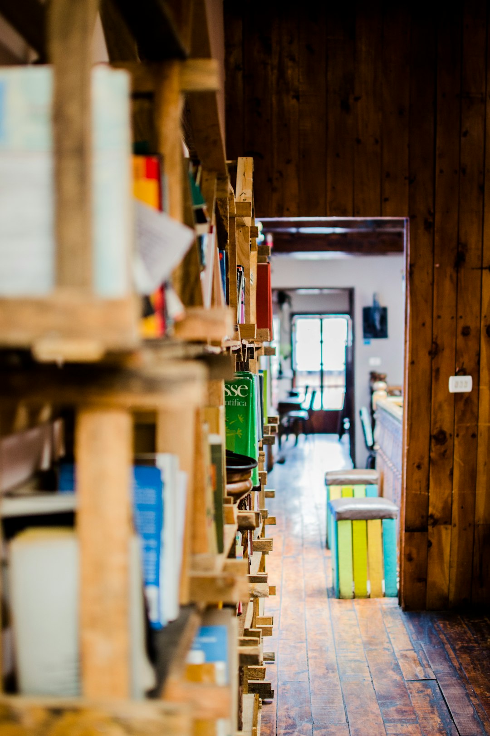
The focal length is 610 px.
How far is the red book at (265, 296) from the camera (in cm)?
256.4
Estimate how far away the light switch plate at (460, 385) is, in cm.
336.9
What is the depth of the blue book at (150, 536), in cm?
80.3
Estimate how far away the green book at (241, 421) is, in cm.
193.6
